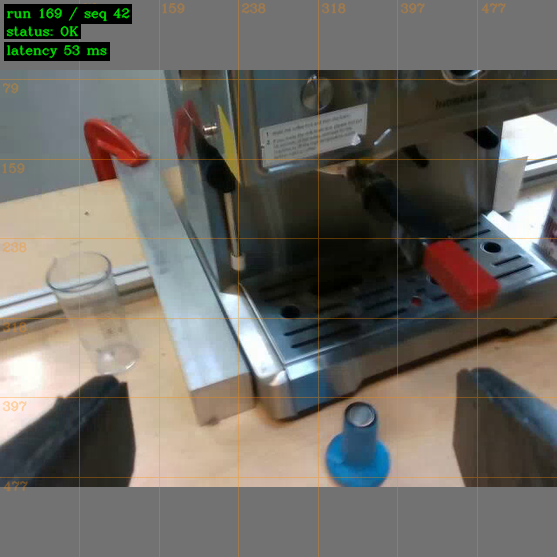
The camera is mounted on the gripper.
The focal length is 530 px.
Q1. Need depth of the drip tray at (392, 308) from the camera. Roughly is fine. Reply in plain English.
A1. Approximately 48 centimeters.

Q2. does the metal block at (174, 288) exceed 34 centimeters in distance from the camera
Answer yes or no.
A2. yes

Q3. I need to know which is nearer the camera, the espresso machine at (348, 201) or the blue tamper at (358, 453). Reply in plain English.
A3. It's the blue tamper.

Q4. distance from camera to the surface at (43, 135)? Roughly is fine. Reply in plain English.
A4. Somewhere near 87 centimeters.

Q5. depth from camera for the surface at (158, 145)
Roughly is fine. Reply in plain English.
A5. About 85 centimeters.

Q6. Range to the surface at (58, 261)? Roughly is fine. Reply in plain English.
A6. About 46 centimeters.

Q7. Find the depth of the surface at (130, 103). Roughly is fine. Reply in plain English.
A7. Its depth is about 88 centimeters.

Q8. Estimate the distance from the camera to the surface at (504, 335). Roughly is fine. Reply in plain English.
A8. That's 52 centimeters.

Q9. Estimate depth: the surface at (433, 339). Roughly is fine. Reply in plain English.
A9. 47 centimeters or so.

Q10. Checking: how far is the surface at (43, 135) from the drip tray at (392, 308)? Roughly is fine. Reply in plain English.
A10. I get 68 centimeters.

